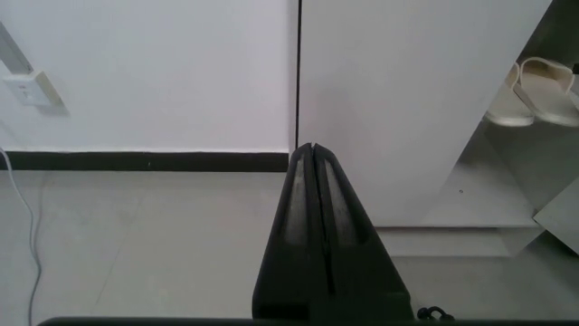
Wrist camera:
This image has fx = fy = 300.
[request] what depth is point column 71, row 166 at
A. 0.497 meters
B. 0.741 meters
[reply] B
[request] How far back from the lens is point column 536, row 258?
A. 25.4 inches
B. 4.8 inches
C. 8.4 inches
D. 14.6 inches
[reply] A
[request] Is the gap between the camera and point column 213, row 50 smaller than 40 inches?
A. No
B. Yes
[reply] B
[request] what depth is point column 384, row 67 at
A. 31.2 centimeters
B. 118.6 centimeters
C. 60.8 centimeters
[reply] A
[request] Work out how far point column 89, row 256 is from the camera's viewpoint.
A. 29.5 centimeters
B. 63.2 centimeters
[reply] B
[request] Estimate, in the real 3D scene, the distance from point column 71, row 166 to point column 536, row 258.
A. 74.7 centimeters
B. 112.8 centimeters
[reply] B
